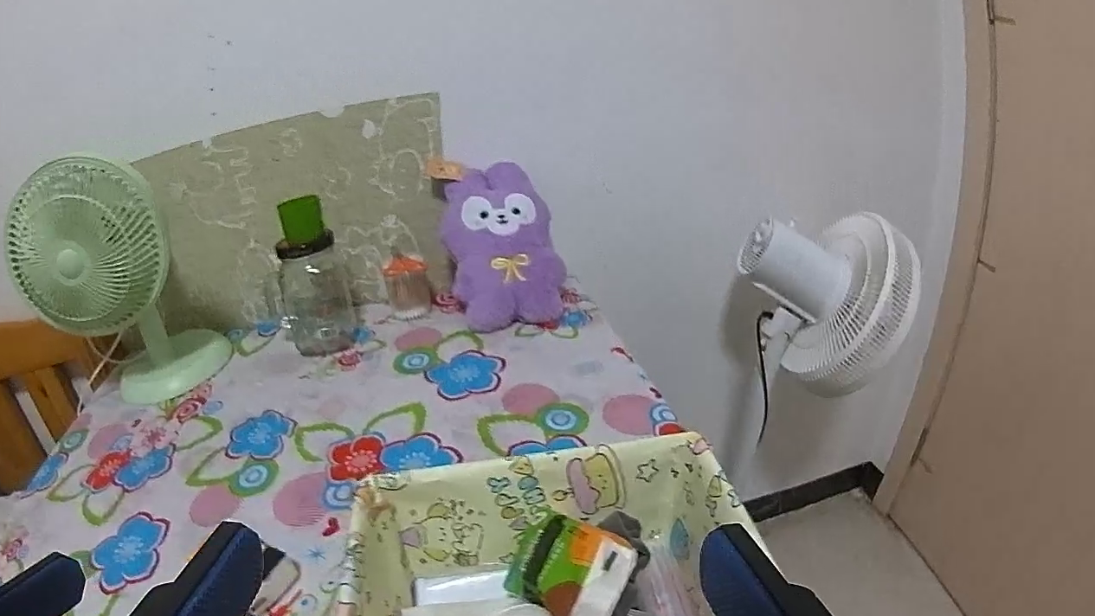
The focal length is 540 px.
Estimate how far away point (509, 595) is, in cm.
30.9
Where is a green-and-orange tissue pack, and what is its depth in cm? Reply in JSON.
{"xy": [571, 563], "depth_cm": 23.8}
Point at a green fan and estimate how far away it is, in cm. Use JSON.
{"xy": [91, 252], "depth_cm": 43.7}
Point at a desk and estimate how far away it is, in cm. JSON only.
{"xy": [398, 390], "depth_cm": 55.0}
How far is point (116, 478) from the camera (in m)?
0.46
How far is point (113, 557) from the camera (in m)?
0.36
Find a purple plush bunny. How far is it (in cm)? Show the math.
Position in the image: (506, 252)
Endpoints: (450, 260), (552, 238)
Size in the image = √((552 − 450)² + (260 − 238)²) = 104 px
Real size ≈ 12.9 cm
Depth = focal length × real size ÷ size in the image = 540 × 12.9 ÷ 104 = 67.0 cm
